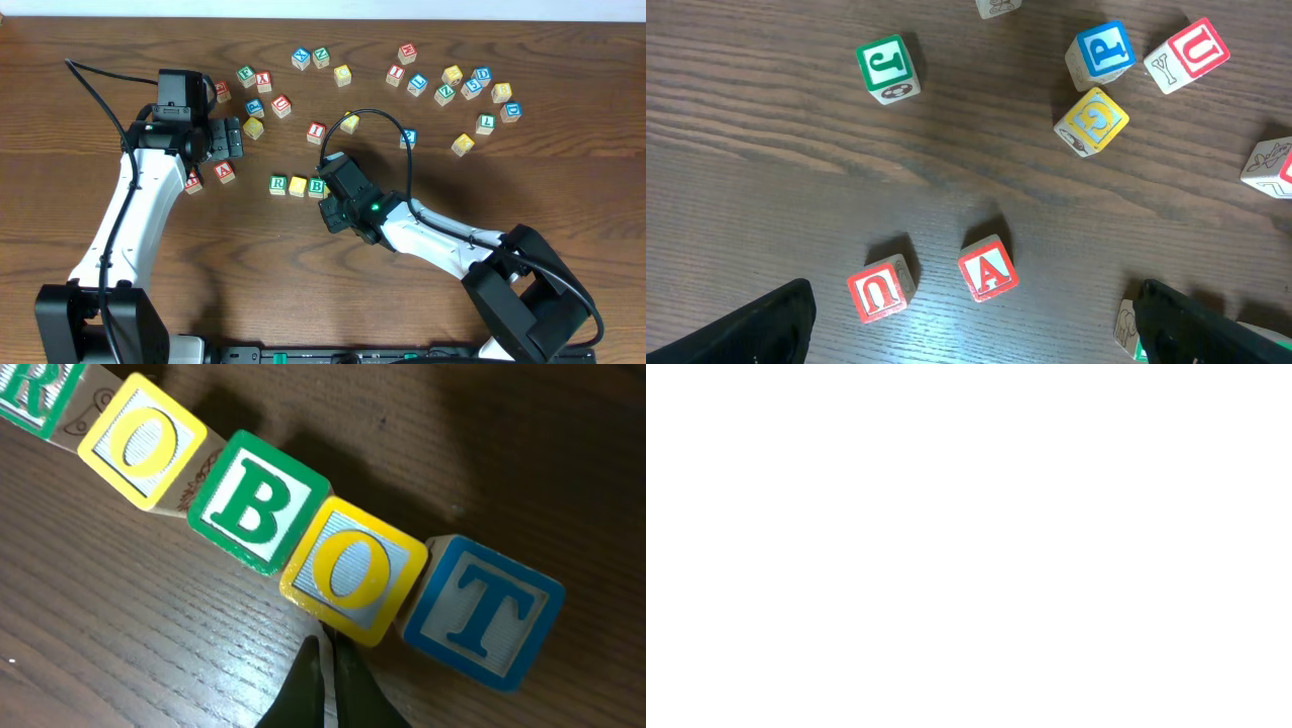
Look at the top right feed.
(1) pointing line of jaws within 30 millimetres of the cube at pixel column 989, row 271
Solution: No
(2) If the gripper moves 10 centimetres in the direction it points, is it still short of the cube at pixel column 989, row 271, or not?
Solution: No
